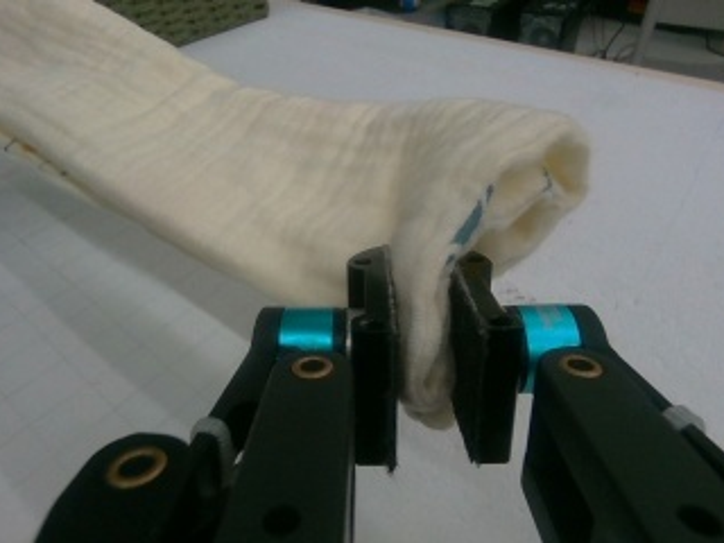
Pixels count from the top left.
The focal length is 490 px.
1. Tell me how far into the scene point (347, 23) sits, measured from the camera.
Roughly 524 millimeters.
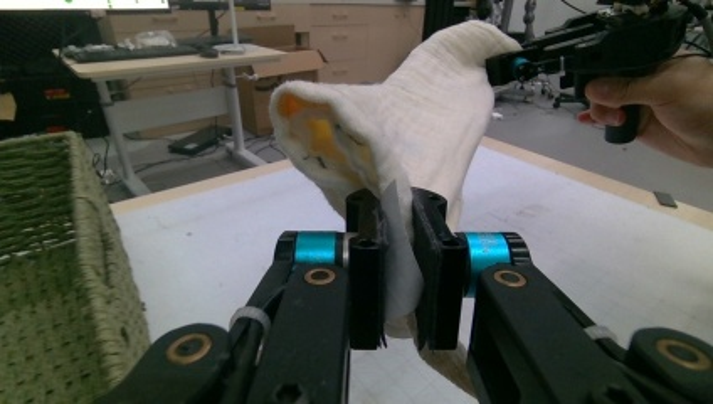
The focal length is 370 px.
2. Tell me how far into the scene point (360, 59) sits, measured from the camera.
Roughly 3229 millimeters.
